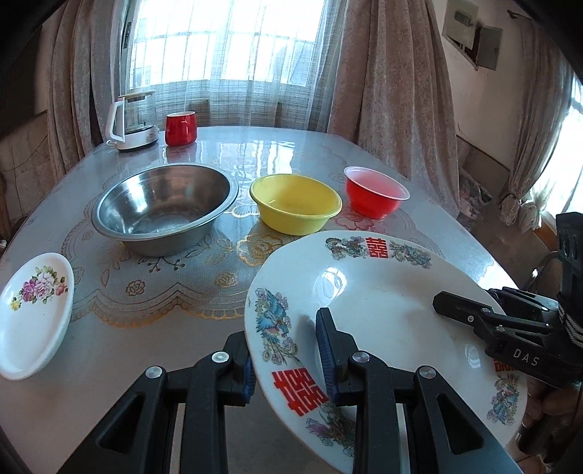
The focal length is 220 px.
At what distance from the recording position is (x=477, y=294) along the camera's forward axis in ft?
0.476

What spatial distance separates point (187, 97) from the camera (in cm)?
77.3

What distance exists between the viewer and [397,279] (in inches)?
6.87

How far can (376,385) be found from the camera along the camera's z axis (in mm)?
61

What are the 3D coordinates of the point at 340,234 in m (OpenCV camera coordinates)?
(0.041, -0.016, 0.175)

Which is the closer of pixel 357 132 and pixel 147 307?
pixel 147 307

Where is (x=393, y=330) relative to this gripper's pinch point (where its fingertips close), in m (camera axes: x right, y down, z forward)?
(0.078, 0.022, 0.019)

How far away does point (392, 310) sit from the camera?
16.0cm

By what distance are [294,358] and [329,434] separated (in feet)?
0.131

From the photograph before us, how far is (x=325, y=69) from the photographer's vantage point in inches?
32.05

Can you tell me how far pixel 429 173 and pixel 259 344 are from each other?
1.369 metres

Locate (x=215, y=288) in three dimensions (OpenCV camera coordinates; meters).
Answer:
(-0.069, 0.031, 0.199)

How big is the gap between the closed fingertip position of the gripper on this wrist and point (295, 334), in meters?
0.021

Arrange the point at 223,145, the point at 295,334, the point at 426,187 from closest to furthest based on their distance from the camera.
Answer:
the point at 295,334 → the point at 223,145 → the point at 426,187

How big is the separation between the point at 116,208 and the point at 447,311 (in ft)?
1.170

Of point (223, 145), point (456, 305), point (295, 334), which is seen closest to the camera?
point (295, 334)

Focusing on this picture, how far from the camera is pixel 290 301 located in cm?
12.4

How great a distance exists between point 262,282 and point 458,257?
0.367 metres

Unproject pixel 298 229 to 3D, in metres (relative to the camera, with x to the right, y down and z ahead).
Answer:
(0.010, -0.029, 0.259)

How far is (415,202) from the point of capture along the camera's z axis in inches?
17.63

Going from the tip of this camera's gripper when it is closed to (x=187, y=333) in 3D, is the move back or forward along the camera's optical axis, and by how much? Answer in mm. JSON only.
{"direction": "forward", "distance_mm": 30}

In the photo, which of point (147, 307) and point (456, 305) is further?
point (147, 307)

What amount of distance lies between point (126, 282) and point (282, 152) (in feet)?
1.543

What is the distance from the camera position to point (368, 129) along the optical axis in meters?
0.879

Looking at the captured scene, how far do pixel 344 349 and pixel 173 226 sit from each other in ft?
0.809

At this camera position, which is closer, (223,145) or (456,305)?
(456,305)

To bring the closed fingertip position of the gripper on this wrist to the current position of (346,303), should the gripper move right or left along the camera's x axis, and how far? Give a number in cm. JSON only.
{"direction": "right", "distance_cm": 4.2}
